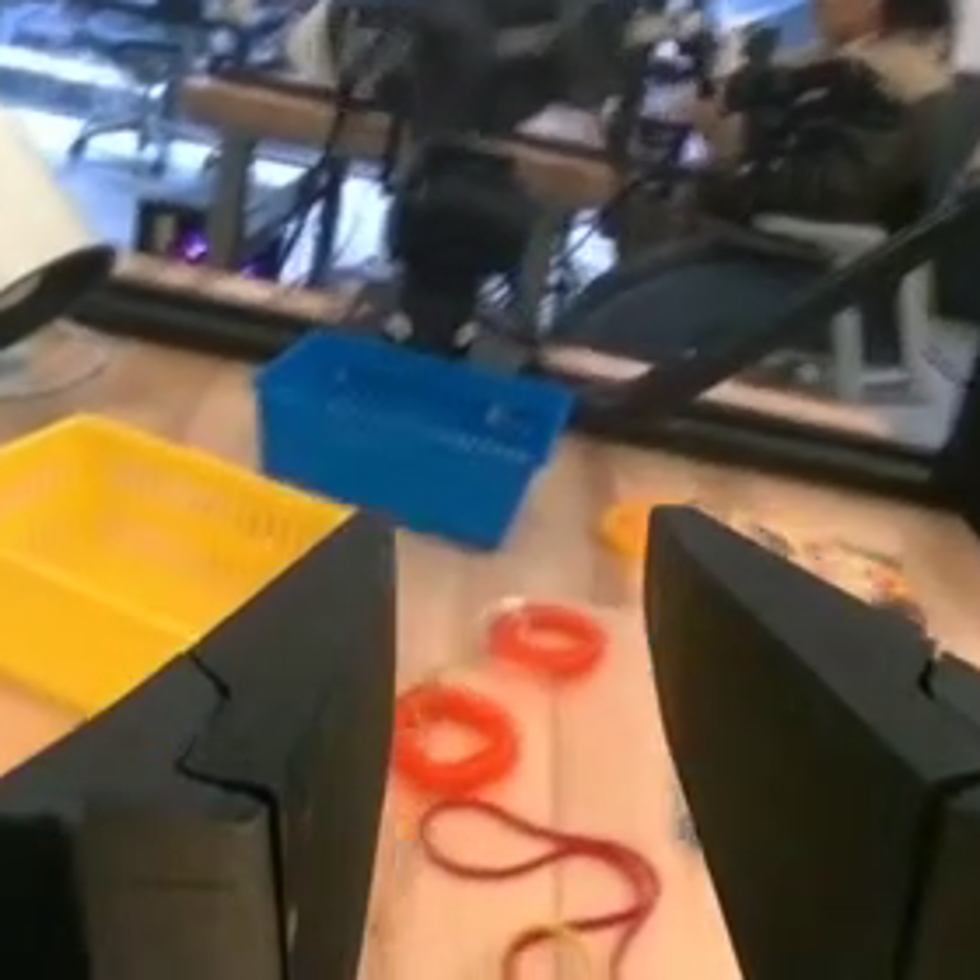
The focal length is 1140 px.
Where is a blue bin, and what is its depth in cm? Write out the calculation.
Position in the image: (411, 435)
Opposite edges: (255, 399), (533, 471)
Apparent span = sqrt((533 - 255)^2 + (471 - 399)^2) = 287 px
Actual span ≈ 14.3 cm
Distance from the camera = focal length * actual span / apparent span = 1140 * 14.3 / 287 = 56.8 cm
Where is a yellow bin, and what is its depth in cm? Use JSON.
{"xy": [99, 540], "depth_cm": 48.1}
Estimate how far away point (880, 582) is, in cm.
59.2
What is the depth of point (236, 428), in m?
0.650
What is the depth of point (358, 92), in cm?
56.0
